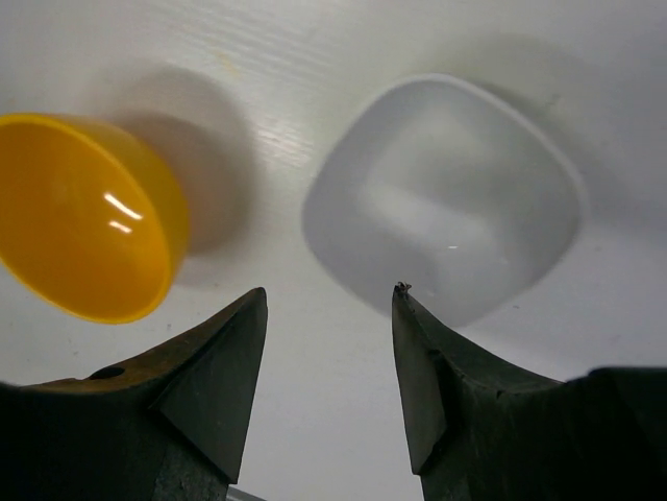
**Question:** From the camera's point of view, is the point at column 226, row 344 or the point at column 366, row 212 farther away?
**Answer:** the point at column 366, row 212

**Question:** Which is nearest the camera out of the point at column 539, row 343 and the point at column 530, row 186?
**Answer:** the point at column 530, row 186

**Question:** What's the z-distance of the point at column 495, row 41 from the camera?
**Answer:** 169 millimetres

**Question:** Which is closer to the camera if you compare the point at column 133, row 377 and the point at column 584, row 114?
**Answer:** the point at column 133, row 377

